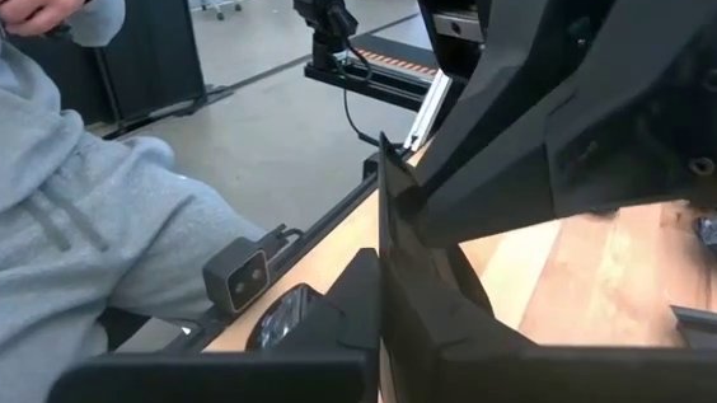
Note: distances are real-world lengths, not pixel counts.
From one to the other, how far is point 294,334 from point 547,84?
10.1 cm

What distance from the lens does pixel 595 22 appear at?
0.397 feet

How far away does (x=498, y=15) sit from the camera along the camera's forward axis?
120 millimetres

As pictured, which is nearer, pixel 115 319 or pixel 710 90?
pixel 710 90

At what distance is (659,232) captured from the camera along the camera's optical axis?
0.458 metres

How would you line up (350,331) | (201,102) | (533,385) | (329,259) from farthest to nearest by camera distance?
(201,102)
(329,259)
(350,331)
(533,385)

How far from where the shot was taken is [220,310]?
0.335 meters

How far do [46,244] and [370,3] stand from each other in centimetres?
412.3

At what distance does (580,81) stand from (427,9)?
0.097m

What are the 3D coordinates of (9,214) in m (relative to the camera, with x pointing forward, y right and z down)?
(0.463, -0.409, 0.015)

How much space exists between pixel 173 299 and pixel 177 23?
2.033 m

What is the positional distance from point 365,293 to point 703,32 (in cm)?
8.3

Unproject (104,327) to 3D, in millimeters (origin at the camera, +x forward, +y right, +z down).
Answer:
(559, -353, 175)

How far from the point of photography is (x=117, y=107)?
205.3 cm

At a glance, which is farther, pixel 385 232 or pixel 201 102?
pixel 201 102

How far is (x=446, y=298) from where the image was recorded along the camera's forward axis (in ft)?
0.252

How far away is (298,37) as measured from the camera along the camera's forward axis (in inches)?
135.34

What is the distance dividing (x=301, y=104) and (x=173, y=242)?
199.4 cm

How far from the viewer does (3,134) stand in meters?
0.477

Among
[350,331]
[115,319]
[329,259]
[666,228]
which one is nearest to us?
[350,331]

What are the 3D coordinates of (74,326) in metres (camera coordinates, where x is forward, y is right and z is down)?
(0.472, -0.335, 0.147)

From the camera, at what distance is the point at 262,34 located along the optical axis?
3.454 metres

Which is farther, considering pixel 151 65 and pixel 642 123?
pixel 151 65
